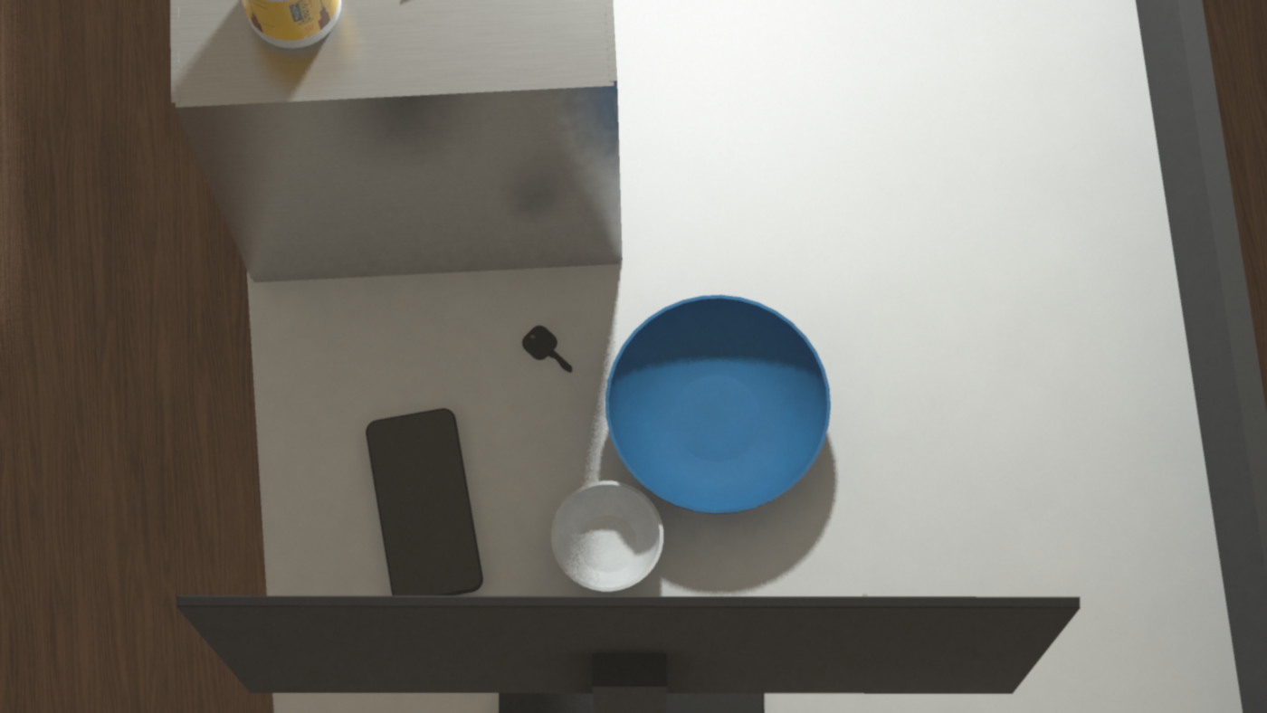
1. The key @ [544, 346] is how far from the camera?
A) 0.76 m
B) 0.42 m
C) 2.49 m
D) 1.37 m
C
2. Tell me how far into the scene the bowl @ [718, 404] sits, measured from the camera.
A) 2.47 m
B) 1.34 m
A
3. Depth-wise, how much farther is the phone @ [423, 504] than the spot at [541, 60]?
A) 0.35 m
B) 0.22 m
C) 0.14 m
A
